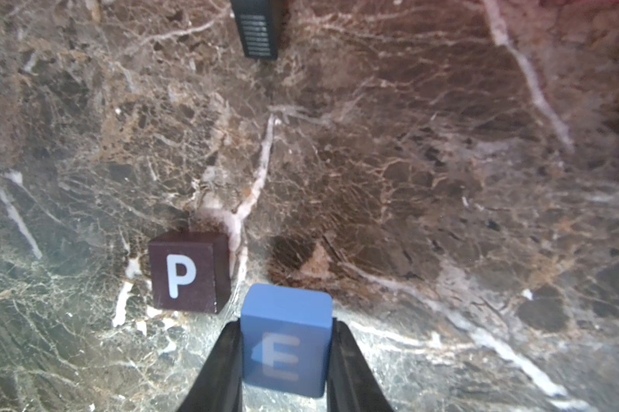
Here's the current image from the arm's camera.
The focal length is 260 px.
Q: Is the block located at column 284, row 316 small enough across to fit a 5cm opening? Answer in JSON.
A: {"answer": true}
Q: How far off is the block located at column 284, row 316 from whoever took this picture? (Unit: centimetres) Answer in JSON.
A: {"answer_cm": 8.1}
